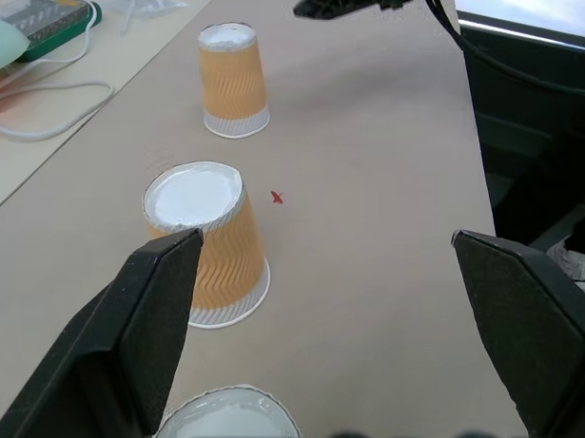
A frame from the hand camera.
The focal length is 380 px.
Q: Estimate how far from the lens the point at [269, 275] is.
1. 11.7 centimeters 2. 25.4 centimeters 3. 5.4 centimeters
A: 2
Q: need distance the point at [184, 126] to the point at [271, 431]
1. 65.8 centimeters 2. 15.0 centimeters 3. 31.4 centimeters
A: 3
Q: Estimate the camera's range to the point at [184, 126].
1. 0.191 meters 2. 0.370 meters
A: 2
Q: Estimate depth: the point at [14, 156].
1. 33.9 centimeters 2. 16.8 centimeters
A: 1
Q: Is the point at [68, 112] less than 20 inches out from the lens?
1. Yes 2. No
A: 1
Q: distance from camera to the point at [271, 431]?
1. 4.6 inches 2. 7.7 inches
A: 1
